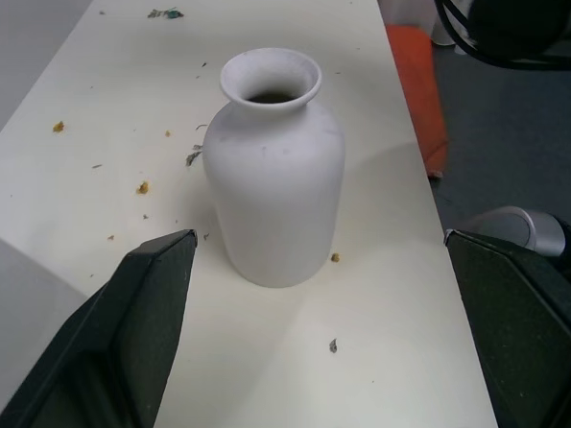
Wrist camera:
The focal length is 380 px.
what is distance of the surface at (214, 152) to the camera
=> roughly 18.1 cm
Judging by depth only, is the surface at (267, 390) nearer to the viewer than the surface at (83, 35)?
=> yes
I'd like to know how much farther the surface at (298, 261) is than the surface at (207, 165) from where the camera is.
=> roughly 3.6 cm
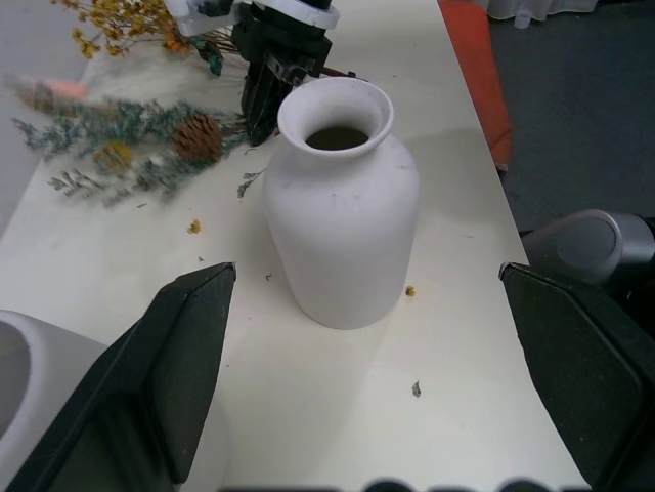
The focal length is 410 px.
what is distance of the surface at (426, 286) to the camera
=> roughly 25.8 cm
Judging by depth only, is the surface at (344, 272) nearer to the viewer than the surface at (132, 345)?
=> no
